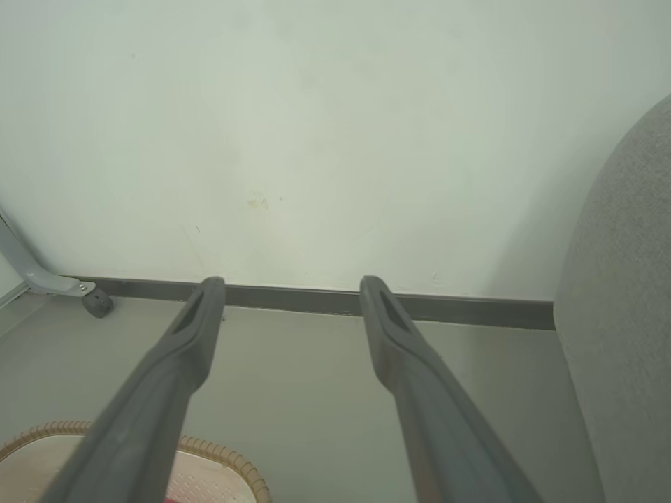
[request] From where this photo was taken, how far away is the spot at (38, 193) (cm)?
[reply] 62.1 cm.
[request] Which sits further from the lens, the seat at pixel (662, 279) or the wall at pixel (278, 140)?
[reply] The wall.
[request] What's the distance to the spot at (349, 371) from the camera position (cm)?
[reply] 47.6 cm.
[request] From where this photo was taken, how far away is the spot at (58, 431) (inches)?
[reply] 11.4 in.
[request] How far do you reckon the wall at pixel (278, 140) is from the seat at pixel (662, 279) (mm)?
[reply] 374 mm.
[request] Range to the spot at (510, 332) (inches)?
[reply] 19.0 in.
